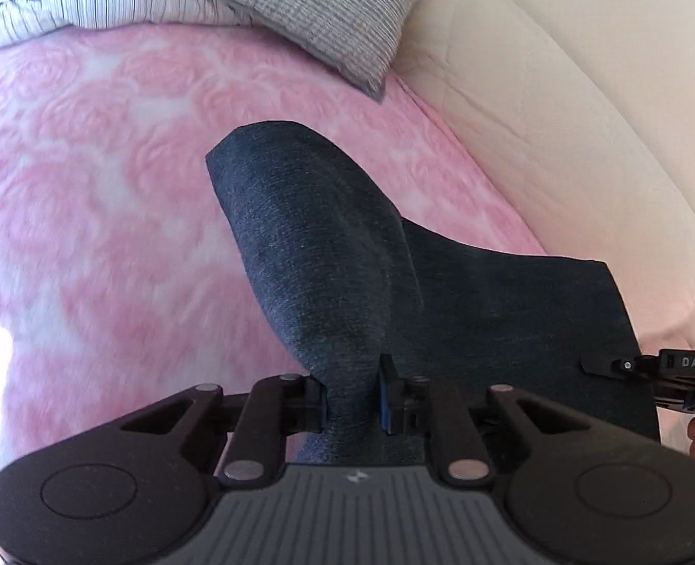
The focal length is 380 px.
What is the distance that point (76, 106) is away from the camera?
313 millimetres

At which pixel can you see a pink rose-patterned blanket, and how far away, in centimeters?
(85, 172), 29.0 centimeters

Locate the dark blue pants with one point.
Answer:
[316,270]

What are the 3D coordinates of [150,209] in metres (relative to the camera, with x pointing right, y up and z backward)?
(-0.179, 0.065, -0.309)

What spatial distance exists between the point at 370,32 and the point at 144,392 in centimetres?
58.1

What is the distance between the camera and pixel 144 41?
1.331ft

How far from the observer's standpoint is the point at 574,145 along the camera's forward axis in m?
0.518

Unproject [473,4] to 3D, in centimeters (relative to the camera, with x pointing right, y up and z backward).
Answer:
(24.1, 54.2, -57.3)

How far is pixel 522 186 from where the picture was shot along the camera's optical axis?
1.923ft

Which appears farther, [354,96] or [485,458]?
[354,96]

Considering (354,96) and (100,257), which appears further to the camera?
(354,96)

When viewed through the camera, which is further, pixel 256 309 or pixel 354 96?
pixel 354 96

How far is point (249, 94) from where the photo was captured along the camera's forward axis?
0.456 m

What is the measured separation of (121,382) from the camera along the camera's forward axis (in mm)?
231

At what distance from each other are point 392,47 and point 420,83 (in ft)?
0.400

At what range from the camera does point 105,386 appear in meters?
0.224

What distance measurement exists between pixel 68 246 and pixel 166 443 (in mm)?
276

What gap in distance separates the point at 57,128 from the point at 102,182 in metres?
0.103

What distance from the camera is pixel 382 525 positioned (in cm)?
5.0
